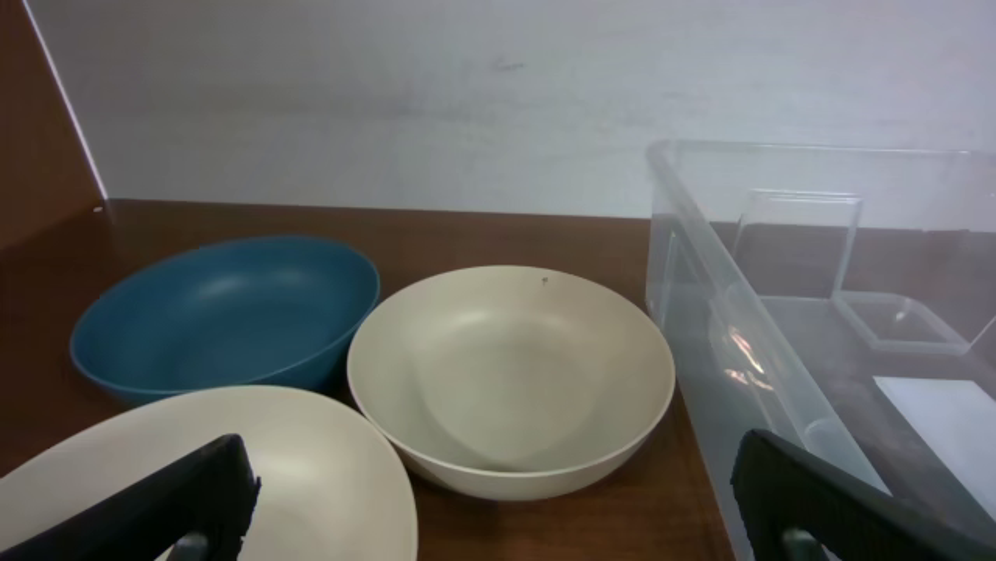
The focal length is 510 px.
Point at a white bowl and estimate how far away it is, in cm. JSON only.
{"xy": [509, 365], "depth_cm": 37.2}
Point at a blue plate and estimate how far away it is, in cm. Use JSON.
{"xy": [243, 312], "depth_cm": 42.6}
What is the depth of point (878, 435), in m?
0.314
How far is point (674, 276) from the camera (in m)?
0.307
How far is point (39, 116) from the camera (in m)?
0.564
